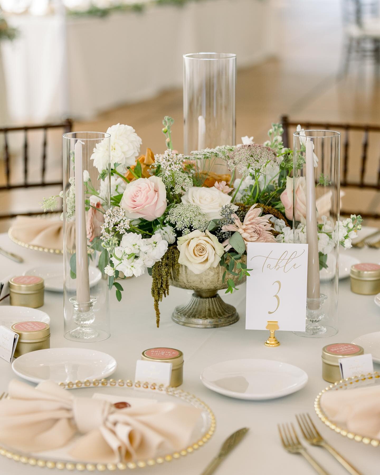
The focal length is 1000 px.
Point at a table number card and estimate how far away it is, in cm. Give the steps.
Position in the image: (277, 286)
Endpoints: (277, 243), (279, 328)
Size in the image = √((279 − 277)² + (328 − 243)²) = 85 px
Real size ≈ 15.0 cm
Depth = focal length × real size ÷ size in the image = 1000 × 15.0 ÷ 85 = 176.5 cm
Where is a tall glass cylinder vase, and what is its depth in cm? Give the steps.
Position in the image: (84, 237)
Endpoints: (84, 132), (86, 341)
Size in the image = √((86 − 84)² + (341 − 132)²) = 209 px
Real size ≈ 37.2 cm
Depth = focal length × real size ÷ size in the image = 1000 × 37.2 ÷ 209 = 178.0 cm
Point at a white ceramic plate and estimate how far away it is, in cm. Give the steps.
Position in the image: (253, 378)
Endpoints: (200, 377), (307, 379)
Size in the image = √((307 − 200)² + (379 − 377)²) = 107 px
Real size ≈ 17.1 cm
Depth = focal length × real size ÷ size in the image = 1000 × 17.1 ÷ 107 = 159.8 cm
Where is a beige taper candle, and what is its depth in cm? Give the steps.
Position in the image: (81, 231)
Endpoints: (78, 140), (82, 311)
Size in the image = √((82 − 78)² + (311 − 140)²) = 171 px
Real size ≈ 30.2 cm
Depth = focal length × real size ÷ size in the image = 1000 × 30.2 ÷ 171 = 176.6 cm
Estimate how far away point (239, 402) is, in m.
1.561
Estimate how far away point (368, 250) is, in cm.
228.4
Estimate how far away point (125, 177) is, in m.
1.826
